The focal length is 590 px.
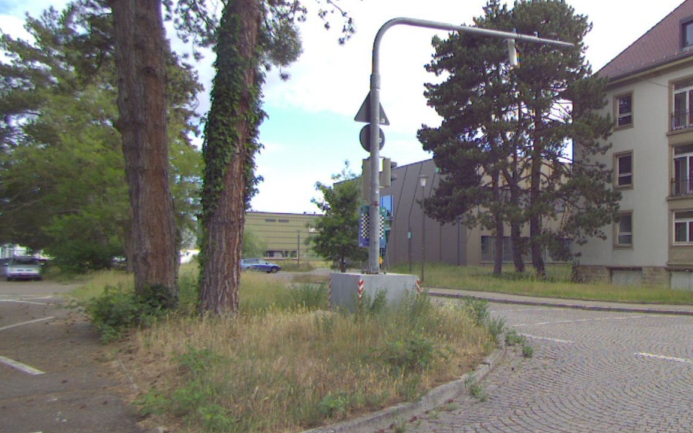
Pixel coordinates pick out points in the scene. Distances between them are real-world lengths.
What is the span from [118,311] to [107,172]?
93.6 ft

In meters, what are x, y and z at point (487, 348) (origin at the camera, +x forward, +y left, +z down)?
(8.50, -2.09, 1.89)

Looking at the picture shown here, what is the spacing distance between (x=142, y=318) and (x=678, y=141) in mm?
32311

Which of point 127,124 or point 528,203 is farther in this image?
point 528,203

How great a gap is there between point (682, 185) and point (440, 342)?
30.0 meters

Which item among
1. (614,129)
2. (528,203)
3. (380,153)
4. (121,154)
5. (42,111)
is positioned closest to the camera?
(121,154)

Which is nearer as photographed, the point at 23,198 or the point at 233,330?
the point at 233,330

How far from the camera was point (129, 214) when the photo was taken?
36.3ft

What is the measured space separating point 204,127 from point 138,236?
2198mm

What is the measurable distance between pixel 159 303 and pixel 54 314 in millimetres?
3148

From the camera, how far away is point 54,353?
832 cm

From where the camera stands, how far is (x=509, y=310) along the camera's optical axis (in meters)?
15.0

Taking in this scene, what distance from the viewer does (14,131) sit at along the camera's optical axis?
46989 millimetres

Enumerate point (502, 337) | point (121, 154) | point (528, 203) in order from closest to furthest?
point (502, 337)
point (121, 154)
point (528, 203)

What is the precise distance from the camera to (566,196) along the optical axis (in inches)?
1271

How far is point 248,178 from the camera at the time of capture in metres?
11.0

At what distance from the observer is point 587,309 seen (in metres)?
15.4

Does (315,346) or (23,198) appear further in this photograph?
(23,198)

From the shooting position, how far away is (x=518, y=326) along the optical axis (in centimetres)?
1211

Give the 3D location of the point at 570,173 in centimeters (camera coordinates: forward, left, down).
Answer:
(3135, -1237, -233)

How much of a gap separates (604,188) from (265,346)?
28313mm

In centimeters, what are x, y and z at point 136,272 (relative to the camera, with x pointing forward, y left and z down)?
(1100, 361, 97)

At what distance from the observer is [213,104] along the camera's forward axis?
34.5ft
